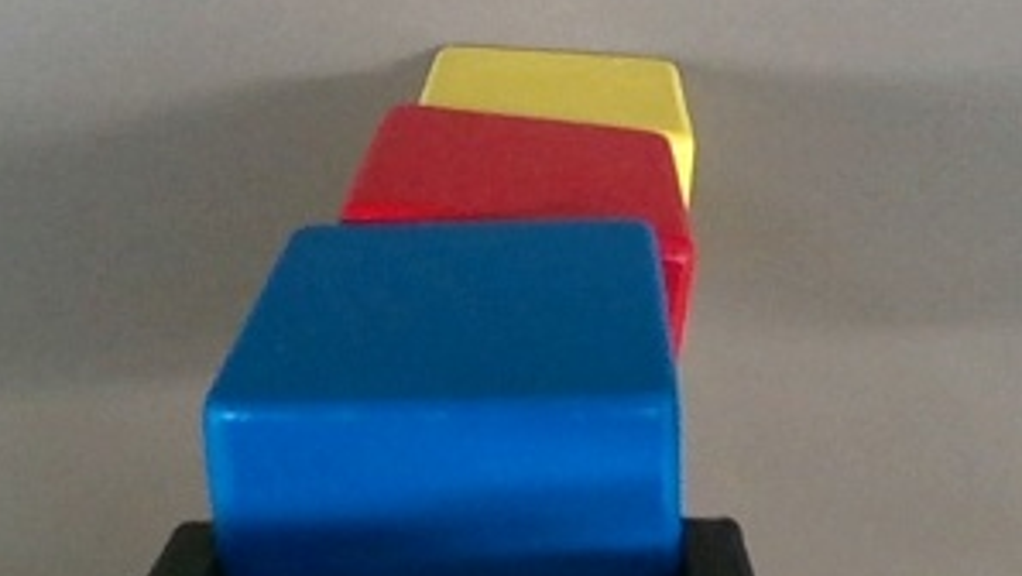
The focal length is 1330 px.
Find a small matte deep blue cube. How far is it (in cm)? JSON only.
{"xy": [454, 495], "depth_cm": 14.0}
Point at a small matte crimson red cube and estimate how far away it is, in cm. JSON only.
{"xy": [526, 207], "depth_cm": 19.5}
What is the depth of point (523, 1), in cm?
27.1
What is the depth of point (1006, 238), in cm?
28.4
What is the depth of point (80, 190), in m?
0.286
